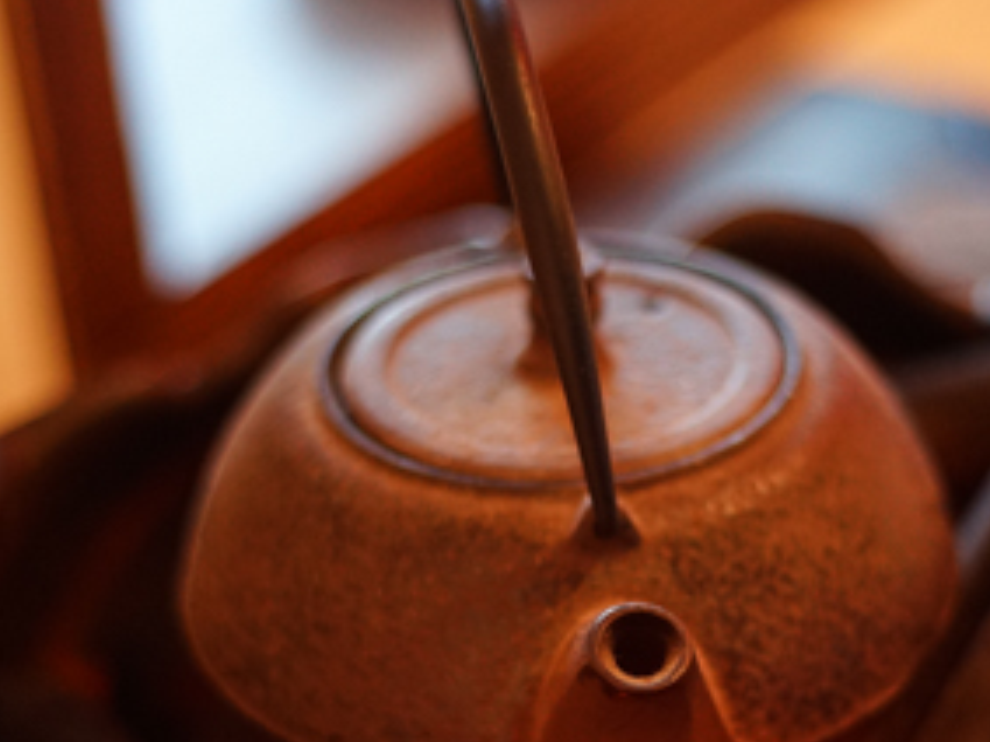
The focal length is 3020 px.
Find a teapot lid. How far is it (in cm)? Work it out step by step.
Pixel: (508, 383)
Endpoints: (327, 383), (795, 358)
Apparent span = √((795 - 327)² + (383 - 358)²) = 469 px
Physical span ≈ 10.5 cm
Distance = focal length · physical span / apparent span = 3020 · 10.5 / 469 = 67.6 cm
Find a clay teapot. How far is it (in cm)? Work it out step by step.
Pixel: (561, 519)
Endpoints: (218, 449), (946, 596)
Apparent span = √((946 - 218)² + (596 - 449)²) = 743 px
Physical span ≈ 15.9 cm
Distance = focal length · physical span / apparent span = 3020 · 15.9 / 743 = 64.6 cm
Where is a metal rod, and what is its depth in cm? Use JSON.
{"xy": [533, 190], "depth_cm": 57.9}
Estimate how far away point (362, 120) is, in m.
1.123
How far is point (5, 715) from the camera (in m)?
0.747
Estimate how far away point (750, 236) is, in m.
0.823
